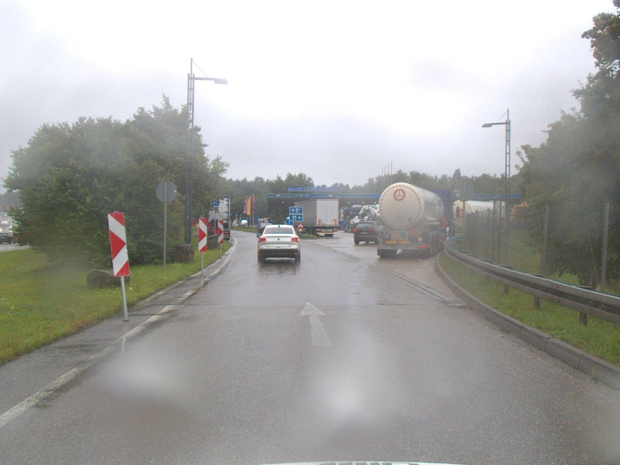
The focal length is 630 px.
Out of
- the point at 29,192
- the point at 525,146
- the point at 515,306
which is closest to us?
the point at 515,306

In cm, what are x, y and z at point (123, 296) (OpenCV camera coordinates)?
(-371, 122, 1278)

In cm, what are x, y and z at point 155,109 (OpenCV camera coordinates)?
(-1247, -947, 5142)

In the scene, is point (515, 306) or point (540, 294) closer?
point (540, 294)

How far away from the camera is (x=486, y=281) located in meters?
14.5

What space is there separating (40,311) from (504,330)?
24.8 ft

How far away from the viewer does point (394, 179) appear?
91.9 ft

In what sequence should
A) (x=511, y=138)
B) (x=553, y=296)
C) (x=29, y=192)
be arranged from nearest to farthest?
(x=553, y=296)
(x=29, y=192)
(x=511, y=138)

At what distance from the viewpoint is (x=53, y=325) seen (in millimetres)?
9178

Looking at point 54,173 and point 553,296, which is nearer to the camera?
point 553,296

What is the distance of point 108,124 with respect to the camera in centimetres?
2438

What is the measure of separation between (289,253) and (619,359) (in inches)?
742

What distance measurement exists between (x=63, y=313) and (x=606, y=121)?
1382 cm

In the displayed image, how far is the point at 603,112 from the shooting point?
15803mm

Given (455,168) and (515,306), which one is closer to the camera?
(515,306)

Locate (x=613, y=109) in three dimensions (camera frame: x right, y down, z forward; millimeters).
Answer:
(7785, -3009, 15885)

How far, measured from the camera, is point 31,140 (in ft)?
80.2

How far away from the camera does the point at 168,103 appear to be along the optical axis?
1991 inches

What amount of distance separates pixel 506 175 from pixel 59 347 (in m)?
40.6

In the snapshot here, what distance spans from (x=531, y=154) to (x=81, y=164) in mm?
19678

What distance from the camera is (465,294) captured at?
13301 mm

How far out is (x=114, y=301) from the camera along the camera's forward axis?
12.3m

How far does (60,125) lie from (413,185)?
14647 millimetres
